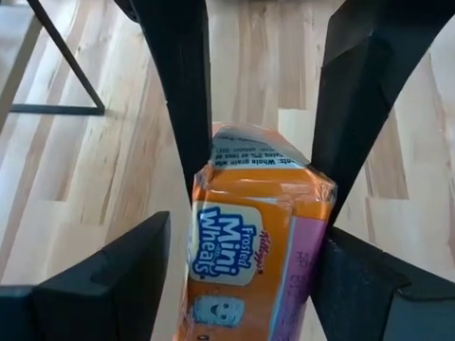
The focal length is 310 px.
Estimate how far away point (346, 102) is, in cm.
7.9
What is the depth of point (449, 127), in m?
0.339
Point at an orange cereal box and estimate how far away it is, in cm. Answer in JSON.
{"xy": [264, 198], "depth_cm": 8.0}
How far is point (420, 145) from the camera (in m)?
0.333
